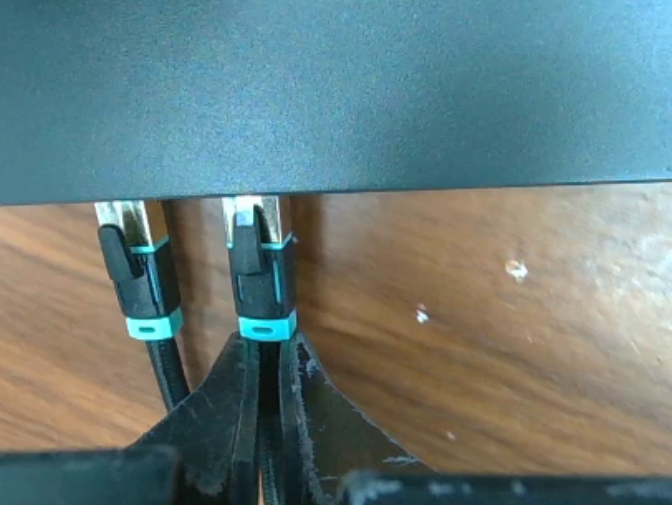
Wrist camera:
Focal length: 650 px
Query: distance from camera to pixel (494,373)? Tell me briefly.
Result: Around 144 mm.
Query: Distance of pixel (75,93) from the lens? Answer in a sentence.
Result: I'd estimate 108 mm.
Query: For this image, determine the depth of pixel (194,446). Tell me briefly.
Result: Somewhere near 79 mm.
